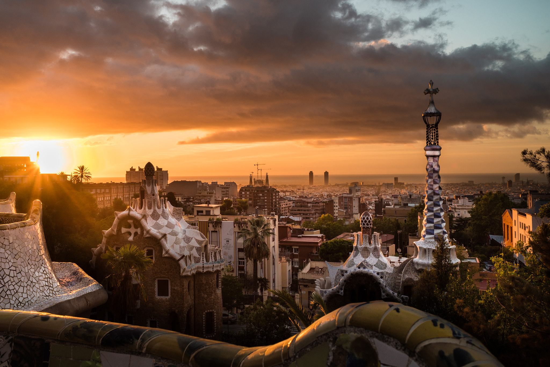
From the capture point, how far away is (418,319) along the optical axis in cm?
336

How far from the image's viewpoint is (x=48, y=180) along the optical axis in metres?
38.2

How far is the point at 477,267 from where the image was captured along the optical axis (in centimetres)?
3003

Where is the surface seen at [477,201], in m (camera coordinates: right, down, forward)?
(33.99, 3.03, 69.56)

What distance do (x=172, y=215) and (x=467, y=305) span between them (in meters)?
15.5

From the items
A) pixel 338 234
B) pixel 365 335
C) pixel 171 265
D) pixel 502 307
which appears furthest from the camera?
pixel 338 234

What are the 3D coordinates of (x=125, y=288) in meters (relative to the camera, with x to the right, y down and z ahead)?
(-6.76, 4.75, 18.72)

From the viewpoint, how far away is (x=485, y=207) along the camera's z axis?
6544cm

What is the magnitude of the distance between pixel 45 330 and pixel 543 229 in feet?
34.8

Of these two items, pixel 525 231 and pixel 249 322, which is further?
pixel 525 231

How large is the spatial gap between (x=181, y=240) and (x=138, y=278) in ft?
10.8

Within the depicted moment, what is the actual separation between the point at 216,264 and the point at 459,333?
1943cm

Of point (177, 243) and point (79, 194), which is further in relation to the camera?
point (79, 194)

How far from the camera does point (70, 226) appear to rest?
29.8m

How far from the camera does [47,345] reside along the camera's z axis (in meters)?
4.90

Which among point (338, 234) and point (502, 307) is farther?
point (338, 234)

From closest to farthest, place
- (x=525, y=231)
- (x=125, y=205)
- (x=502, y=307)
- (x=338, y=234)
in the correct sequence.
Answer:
(x=502, y=307) < (x=525, y=231) < (x=125, y=205) < (x=338, y=234)

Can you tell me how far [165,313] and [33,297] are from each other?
780cm

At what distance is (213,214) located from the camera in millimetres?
43469

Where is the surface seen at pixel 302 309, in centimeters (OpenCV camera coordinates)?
(91, 416, 1367)

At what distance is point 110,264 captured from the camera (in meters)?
20.4

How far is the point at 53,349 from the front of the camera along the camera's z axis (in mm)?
4879

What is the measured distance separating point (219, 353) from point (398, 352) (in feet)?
5.98
